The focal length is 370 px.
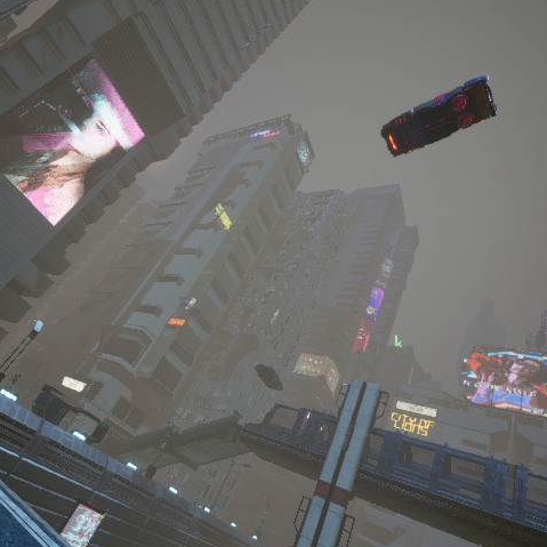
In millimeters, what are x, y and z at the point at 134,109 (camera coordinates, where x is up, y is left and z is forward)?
(16474, 14325, 37507)

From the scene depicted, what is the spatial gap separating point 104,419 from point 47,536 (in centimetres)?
4168

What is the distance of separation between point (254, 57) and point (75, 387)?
55.3 metres

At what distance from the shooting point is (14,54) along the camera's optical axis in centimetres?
3135

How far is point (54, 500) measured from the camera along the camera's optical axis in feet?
64.5

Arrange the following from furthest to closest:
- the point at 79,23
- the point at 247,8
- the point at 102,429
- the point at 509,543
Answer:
the point at 247,8, the point at 79,23, the point at 102,429, the point at 509,543

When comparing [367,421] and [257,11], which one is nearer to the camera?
[367,421]

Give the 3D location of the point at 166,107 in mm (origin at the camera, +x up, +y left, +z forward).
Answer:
(16867, 11302, 38513)

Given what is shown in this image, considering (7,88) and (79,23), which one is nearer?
(7,88)

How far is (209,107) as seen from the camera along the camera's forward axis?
5157cm

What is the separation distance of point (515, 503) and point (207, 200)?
60.7 metres

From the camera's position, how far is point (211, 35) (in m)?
43.4

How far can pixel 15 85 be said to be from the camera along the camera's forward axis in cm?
3109

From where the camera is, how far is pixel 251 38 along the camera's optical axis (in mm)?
49432

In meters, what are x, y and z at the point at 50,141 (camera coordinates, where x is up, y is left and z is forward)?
(17.66, 30.17, 48.30)

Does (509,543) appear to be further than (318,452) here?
No

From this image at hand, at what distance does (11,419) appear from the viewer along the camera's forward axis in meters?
18.4

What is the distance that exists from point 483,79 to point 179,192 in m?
69.4

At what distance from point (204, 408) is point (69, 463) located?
4212 cm

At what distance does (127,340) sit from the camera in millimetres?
48770

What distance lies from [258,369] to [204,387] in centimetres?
3406

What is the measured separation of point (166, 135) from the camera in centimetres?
4507

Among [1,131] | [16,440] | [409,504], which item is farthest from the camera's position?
[1,131]
